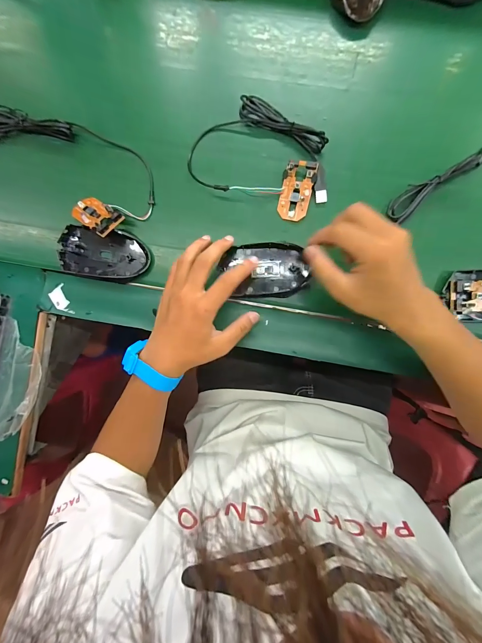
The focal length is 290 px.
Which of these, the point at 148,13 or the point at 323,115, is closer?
the point at 323,115

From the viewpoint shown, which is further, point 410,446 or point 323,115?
point 410,446

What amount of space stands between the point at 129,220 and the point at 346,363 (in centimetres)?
31.8

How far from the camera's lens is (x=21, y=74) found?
533mm

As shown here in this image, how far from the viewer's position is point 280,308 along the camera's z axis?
358 millimetres

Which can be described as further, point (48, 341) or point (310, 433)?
point (310, 433)

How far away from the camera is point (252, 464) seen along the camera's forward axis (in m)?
0.42

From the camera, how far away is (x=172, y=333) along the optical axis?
307mm

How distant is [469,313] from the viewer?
0.34 m

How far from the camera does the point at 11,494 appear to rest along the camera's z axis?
1.225 ft

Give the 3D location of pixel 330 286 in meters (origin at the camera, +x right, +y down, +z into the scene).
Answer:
(0.086, -0.033, 0.277)

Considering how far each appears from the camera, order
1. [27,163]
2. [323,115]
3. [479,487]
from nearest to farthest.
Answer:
[479,487], [323,115], [27,163]

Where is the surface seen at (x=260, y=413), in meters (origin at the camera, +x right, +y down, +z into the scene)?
(0.031, 0.146, 0.460)

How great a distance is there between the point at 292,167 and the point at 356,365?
0.25 m

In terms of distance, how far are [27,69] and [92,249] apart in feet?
1.50

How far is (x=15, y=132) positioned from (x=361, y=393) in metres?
0.66

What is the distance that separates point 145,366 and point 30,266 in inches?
8.06

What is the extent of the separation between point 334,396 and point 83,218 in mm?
494

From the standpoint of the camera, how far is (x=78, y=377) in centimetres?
95.3

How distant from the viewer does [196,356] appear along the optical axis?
0.31m

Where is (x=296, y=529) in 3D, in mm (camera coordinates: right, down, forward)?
(60, 226, 313)

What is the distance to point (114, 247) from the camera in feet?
1.20

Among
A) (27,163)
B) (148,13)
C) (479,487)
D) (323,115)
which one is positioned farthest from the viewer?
(27,163)
